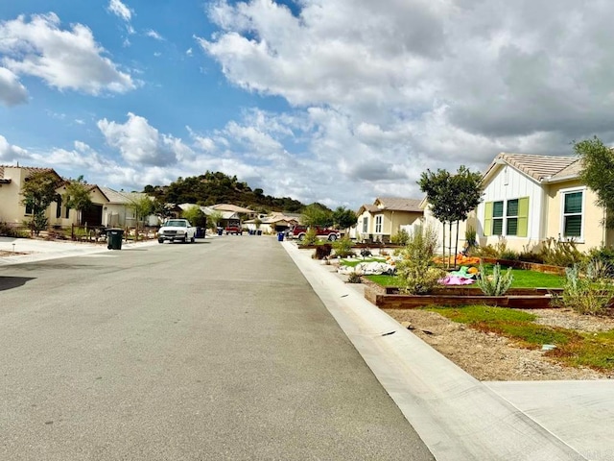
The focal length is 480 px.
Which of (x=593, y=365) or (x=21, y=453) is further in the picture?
(x=593, y=365)

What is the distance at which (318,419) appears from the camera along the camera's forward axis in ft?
13.3

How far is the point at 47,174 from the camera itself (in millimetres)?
33250

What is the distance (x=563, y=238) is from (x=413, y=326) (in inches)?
472

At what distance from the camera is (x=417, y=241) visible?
11398 mm

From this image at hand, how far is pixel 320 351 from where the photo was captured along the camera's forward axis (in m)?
6.31

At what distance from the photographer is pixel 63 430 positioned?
11.9 feet

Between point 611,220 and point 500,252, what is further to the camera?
point 500,252

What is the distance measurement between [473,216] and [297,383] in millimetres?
20767

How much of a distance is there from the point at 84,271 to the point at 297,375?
1162 centimetres

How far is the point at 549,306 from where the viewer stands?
9875 mm

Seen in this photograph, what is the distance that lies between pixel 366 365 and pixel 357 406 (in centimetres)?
150

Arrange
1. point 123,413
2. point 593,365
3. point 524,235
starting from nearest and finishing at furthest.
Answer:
point 123,413 → point 593,365 → point 524,235

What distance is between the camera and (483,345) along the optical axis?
6734 mm

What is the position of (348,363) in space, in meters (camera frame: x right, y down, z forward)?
(0.51, 1.62, 5.88)

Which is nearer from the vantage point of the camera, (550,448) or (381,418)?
(550,448)

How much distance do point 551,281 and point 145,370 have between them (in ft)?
39.4

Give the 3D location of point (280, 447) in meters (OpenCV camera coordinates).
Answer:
(-0.19, 1.58, 3.52)

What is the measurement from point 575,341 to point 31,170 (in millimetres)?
38243

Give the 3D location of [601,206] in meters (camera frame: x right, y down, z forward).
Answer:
(9.18, -0.73, 15.06)

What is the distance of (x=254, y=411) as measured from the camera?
414cm

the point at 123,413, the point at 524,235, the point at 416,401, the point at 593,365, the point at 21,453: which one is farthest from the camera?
the point at 524,235

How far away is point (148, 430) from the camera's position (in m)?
3.67
